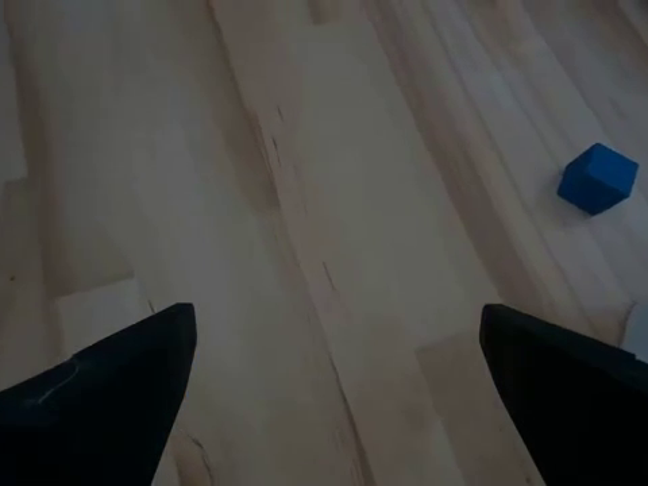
Q1. need width of the small blue cube
A1. approximately 4.0 cm

Q2. What's the depth of the small blue cube in this frame?
A2. approximately 27.4 cm

